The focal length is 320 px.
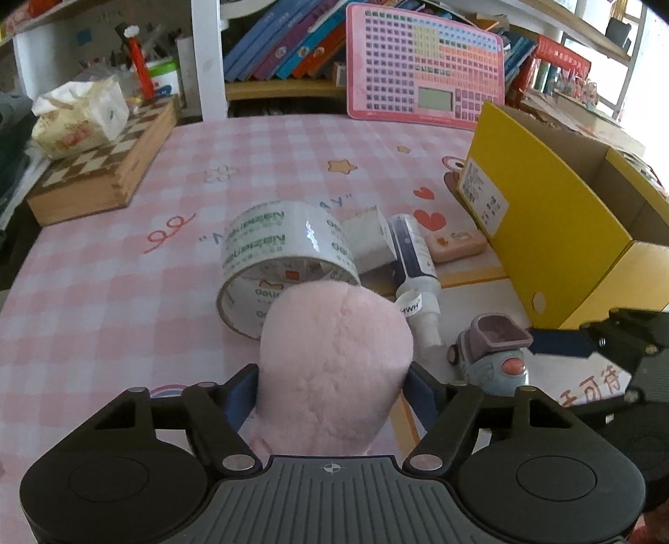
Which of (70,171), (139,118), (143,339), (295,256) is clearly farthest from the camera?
(139,118)

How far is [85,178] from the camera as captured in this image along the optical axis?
0.840 ft

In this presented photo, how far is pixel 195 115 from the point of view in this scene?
0.470m

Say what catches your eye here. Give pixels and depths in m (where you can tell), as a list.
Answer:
- wooden chessboard box (102, 167): 0.265 m
- pink keypad board (423, 69): 0.453 m
- tissue pack (80, 116)
- pink plush toy (333, 360): 0.114 m

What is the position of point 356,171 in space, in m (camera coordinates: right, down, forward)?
(0.025, -0.117, 0.357)

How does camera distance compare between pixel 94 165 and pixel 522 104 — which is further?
pixel 522 104

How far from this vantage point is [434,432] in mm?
69

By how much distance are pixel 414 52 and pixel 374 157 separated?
9.84 inches

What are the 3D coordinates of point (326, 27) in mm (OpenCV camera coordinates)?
(-14, -430, 440)

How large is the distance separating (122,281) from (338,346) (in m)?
0.213

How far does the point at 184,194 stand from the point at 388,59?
1.269 ft

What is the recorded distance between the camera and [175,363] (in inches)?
7.33

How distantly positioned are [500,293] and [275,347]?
0.686ft

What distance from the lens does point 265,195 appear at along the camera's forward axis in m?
0.314

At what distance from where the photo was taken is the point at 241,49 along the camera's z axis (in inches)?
17.60

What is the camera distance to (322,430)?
0.106m

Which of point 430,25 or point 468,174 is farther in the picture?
point 430,25

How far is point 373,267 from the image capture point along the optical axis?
0.747 feet
